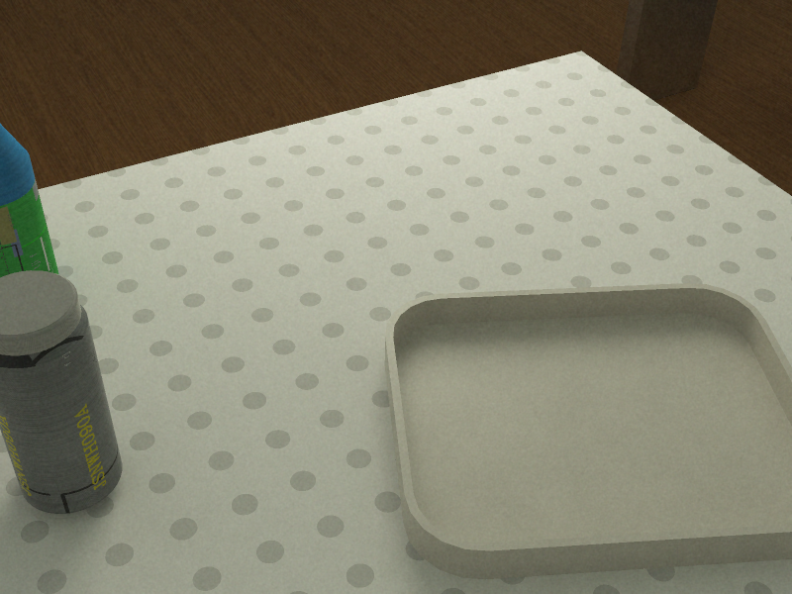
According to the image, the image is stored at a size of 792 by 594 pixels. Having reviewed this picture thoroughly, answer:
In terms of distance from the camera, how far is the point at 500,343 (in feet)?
2.451

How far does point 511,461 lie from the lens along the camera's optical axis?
0.661 metres

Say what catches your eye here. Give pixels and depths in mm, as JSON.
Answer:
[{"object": "tray", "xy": [590, 430], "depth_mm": 683}]

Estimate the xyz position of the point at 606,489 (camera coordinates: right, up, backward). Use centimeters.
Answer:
(13.4, -12.2, -64.5)

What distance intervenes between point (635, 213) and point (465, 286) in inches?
7.25

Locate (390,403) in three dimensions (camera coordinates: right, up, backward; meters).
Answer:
(-0.004, -0.072, -0.689)

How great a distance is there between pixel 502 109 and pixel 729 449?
460 millimetres

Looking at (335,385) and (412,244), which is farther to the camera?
(412,244)

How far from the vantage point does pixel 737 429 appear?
0.687 meters

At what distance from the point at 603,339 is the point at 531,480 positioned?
15.1 centimetres

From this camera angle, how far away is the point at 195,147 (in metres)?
2.145

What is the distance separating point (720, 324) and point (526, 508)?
24.0 centimetres

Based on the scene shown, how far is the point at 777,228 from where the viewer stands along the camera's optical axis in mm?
869

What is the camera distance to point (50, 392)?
55.4cm

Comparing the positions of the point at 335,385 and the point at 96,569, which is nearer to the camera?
the point at 96,569

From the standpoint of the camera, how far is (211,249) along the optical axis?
2.721 feet

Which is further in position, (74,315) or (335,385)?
(335,385)

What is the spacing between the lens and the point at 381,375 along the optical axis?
723 millimetres
